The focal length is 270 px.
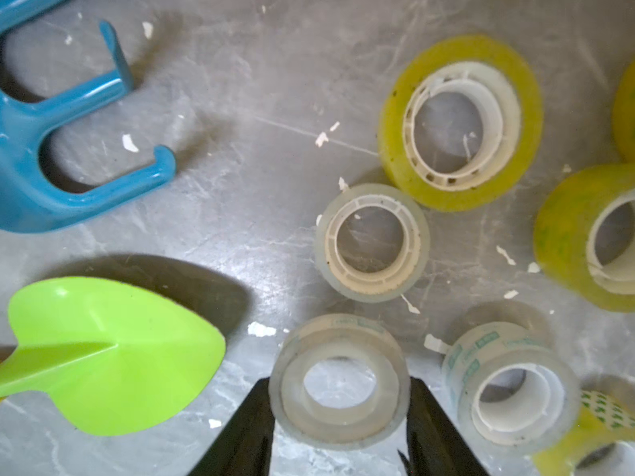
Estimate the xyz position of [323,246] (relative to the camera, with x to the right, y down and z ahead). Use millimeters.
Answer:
(3, 3, 106)

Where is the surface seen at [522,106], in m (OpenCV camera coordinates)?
(0.062, -0.037, 0.078)

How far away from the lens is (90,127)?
0.355 ft

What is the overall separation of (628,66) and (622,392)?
12.9cm

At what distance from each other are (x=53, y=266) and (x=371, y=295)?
0.442ft

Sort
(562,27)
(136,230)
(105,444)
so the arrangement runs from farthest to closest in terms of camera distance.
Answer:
(105,444)
(136,230)
(562,27)

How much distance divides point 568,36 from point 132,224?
17.3 cm

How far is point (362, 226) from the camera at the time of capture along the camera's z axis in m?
0.108

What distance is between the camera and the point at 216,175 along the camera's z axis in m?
0.108

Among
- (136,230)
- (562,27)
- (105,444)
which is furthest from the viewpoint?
(105,444)

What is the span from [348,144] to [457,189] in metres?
0.042

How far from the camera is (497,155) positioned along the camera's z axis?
8.6cm

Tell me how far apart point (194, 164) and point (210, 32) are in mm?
43

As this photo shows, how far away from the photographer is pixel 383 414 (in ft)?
0.289

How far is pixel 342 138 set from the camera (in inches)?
3.97

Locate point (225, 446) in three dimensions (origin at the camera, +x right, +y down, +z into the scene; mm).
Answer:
(-22, 46, 66)

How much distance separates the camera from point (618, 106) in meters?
0.089

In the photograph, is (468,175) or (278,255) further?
(278,255)

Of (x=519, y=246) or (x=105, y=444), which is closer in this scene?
(x=519, y=246)

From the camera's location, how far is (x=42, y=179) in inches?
4.26

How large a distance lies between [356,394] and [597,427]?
9.8cm

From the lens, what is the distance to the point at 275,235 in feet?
0.366

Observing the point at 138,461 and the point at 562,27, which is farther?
the point at 138,461
